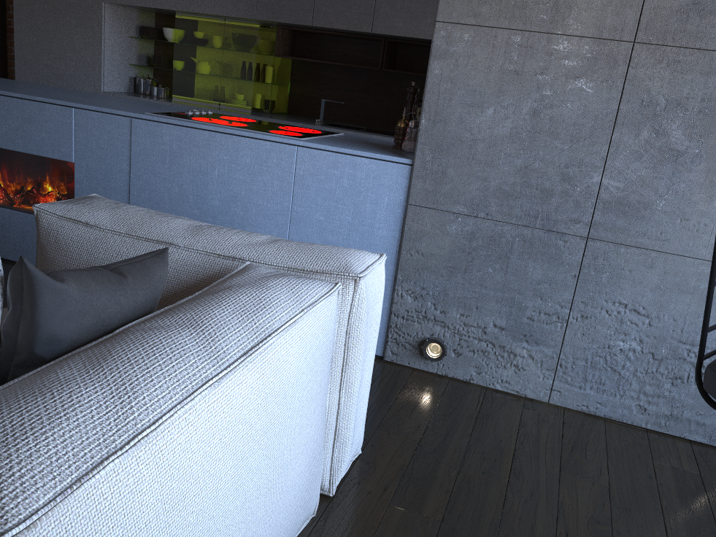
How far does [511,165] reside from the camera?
2.35 meters

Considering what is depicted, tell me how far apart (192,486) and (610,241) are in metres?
1.81

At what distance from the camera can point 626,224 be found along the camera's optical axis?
2.27m

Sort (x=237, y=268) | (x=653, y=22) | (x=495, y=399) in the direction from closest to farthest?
(x=237, y=268)
(x=653, y=22)
(x=495, y=399)

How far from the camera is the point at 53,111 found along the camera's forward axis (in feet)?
9.69

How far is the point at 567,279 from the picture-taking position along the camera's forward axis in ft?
7.82

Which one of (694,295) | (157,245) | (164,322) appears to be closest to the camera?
(164,322)

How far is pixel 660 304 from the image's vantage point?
2298 mm

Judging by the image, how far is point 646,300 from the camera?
231cm

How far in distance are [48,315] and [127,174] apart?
1.98 metres

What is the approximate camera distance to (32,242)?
318cm

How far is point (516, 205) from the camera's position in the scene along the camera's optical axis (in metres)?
2.38

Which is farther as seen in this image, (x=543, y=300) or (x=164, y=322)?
(x=543, y=300)

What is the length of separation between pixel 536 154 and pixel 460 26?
53 cm

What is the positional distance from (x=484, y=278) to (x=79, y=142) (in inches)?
75.5

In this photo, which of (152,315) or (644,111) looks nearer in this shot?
(152,315)

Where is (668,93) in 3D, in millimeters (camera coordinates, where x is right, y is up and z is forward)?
(1022, 579, 2136)

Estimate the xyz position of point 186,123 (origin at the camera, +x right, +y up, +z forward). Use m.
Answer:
(-0.73, 0.62, 2.75)

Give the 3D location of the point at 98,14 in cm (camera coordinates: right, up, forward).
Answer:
(-216, 211, 537)

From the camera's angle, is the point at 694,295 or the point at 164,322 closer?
the point at 164,322

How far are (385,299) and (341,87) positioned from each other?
11.1 ft

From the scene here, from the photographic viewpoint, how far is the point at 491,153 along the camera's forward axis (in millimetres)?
2363

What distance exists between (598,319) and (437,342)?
0.61 m
